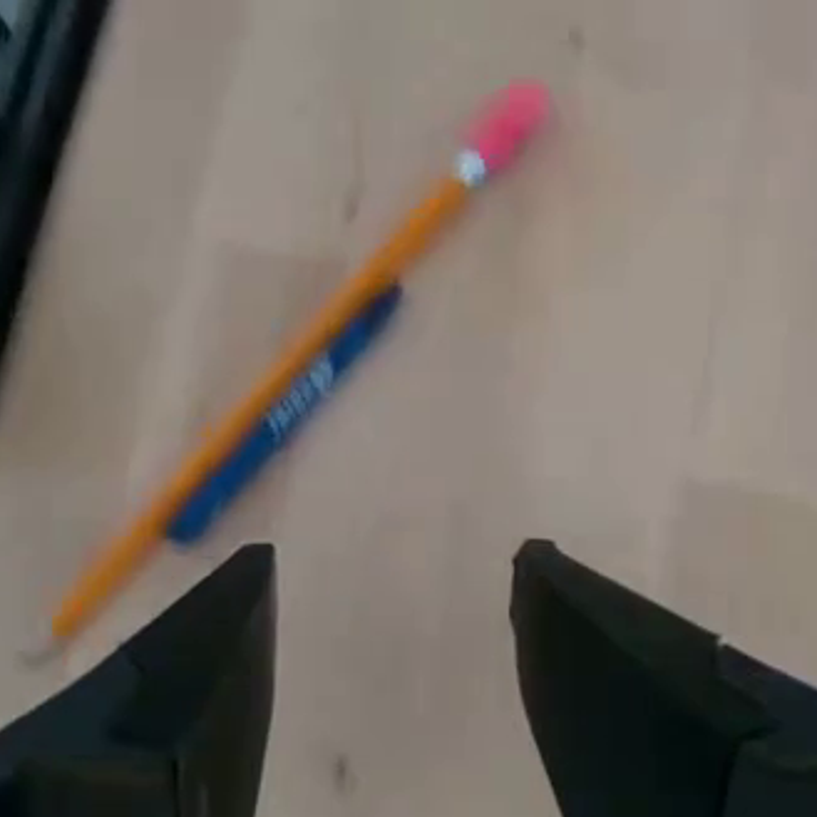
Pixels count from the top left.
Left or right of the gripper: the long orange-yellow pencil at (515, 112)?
right
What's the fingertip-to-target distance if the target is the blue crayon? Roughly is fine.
11 centimetres
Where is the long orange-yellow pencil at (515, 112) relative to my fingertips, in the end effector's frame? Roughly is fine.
right by 4 centimetres, up by 6 centimetres, forward by 13 centimetres
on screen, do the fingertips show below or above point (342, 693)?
above
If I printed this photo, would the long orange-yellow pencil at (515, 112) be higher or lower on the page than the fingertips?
higher
